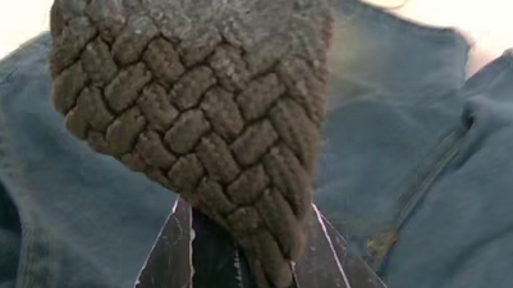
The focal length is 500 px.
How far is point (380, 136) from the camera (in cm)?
29.3
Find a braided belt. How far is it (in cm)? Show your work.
Location: (192, 18)
Edges: (52, 51), (328, 60)
Apparent size = √((328 - 52)² + (60 - 51)²) = 276 px
Physical size ≈ 3.8 cm
Depth = focal length · physical size / apparent size = 500 · 3.8 / 276 = 6.9 cm
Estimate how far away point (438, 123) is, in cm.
30.3
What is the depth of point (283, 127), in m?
0.064
